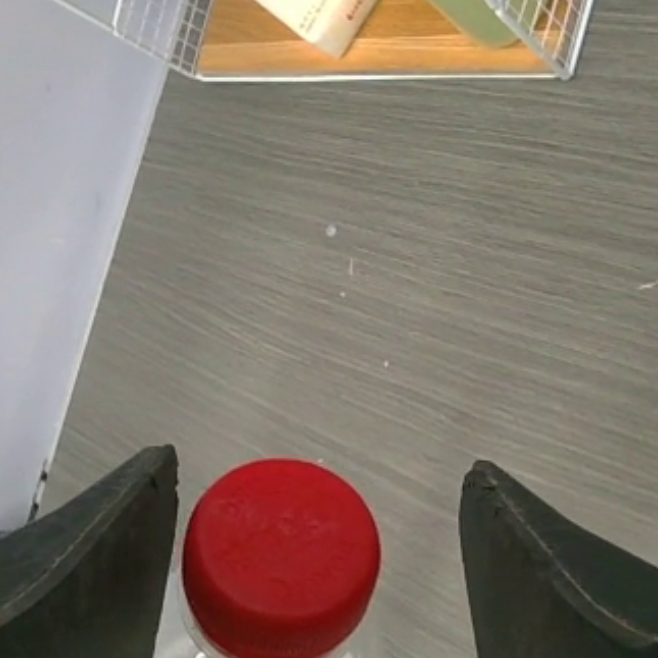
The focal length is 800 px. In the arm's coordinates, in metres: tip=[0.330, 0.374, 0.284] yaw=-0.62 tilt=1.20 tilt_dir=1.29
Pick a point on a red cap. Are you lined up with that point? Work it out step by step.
Red cap: at (282, 538)
Where the gripper would land if lowered vertically: (313, 476)
Offset right in the picture ≈ 0.010 m, after correcting for the viewing angle (in raw pixels, the point is left of the landing spot)
Offset up in the picture ≈ -0.012 m
Picture right, in the arm's axes = (cos(yaw), sin(yaw)) = (cos(-0.62), sin(-0.62)) = (0.814, -0.581)
Picture up, in the arm's axes = (-sin(yaw), cos(yaw)) = (0.581, 0.814)
Move = offset right * picture right + offset up * picture up = 0.010 * (0.814, -0.581) + (-0.012) * (0.581, 0.814) = (0.001, -0.016) m
New position = tip + move = (0.330, 0.374) + (0.001, -0.016) = (0.331, 0.358) m
Length of the move = sqrt(0.001^2 + (-0.016)^2) = 0.016 m
Lined up (within 0.02 m)? 0.016 < 0.02, so yes
